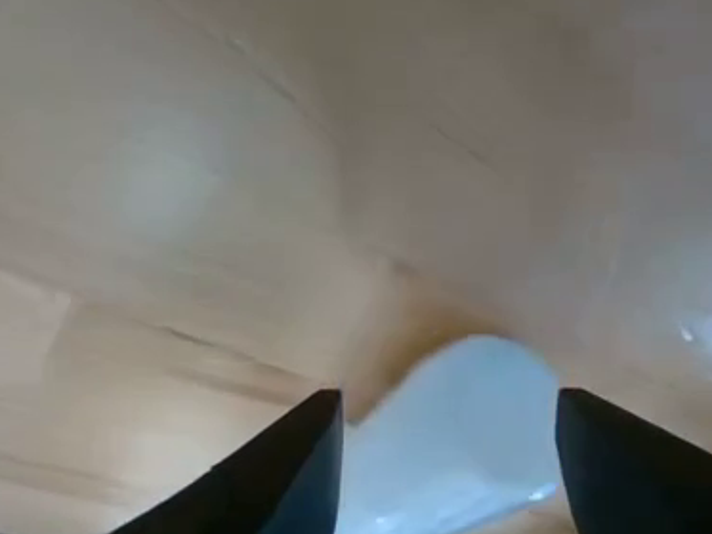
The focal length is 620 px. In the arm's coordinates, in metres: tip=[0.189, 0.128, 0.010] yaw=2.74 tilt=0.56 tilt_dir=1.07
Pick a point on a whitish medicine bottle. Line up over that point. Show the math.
Whitish medicine bottle: pixel (453, 435)
Going straight down, the gripper lands at: (464, 305)
Offset right in the picture ~ -0.001 m
Offset up in the picture ~ -0.024 m
Picture right, in the arm's axes = (cos(yaw), sin(yaw)) = (cos(2.74), sin(2.74)) = (-0.920, 0.391)
Picture up, in the arm's axes = (-sin(yaw), cos(yaw)) = (-0.391, -0.920)
Move = offset right * picture right + offset up * picture up = -0.001 * (-0.920, 0.391) + (-0.024) * (-0.391, -0.920) = (0.010, 0.022) m
New position = tip + move = (0.189, 0.128) + (0.010, 0.022) = (0.199, 0.150) m
Length of the move = sqrt(0.010**2 + 0.022**2) = 0.024 m
Lined up before moving (within 0.02 m)? 0.024 >= 0.02, so no
